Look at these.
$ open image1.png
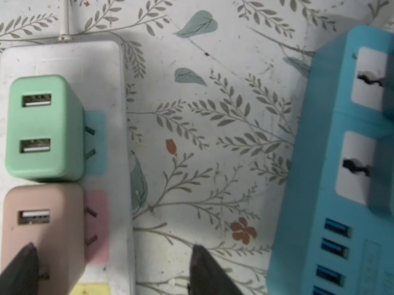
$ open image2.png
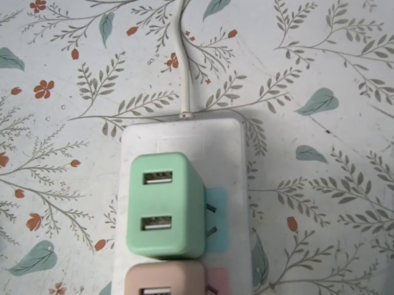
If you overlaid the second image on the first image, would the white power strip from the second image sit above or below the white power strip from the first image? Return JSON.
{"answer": "below"}

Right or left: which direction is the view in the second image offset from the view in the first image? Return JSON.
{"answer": "left"}

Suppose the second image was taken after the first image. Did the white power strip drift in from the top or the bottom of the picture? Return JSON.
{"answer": "the top"}

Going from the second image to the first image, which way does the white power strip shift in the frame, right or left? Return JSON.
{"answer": "left"}

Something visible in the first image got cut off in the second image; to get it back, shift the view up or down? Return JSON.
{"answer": "down"}

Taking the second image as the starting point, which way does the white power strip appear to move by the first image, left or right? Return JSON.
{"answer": "left"}

